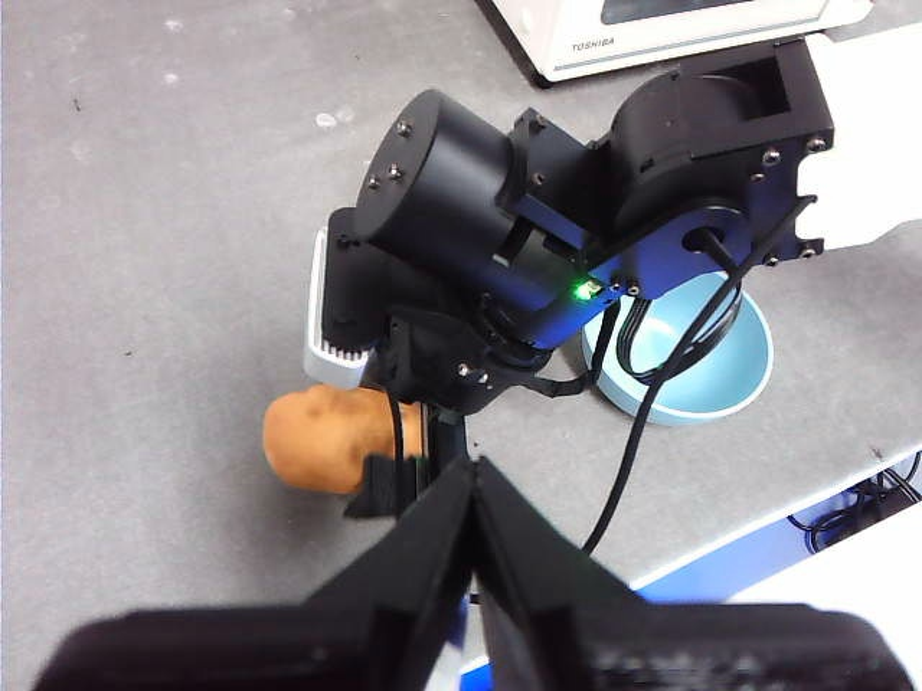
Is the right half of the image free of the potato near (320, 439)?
Yes
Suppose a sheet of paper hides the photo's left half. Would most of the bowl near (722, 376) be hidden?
No
